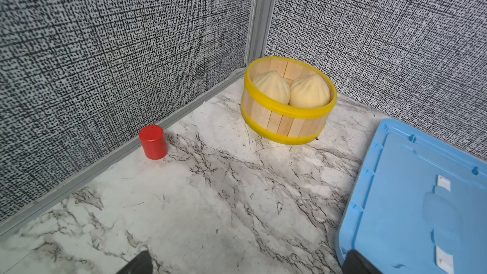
Query: Could you tell me how far to the left or right the yellow steamer basket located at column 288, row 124 is from the fingers in mm?
Result: 68 millimetres to the right
Query: How far does the TCP still need to travel forward to reach the level of the red cup in mm?
Result: 171 millimetres
Query: Tool tip moves 400 millimetres along its heading. Still short of the yellow steamer basket afterwards?
Result: nope
Query: Quick one: fingertip distance to the blue lid in mm?
Result: 309 millimetres
Query: So is the red cup left of the fingers, or right of them?
Result: left
